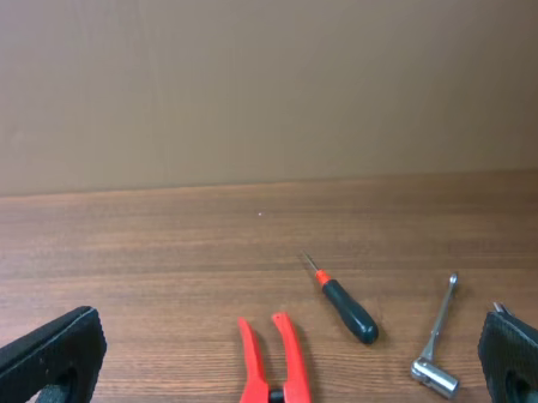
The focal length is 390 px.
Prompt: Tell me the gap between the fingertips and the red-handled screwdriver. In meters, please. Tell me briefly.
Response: Measured at the fingertips, my distance to the red-handled screwdriver is 0.255 metres.

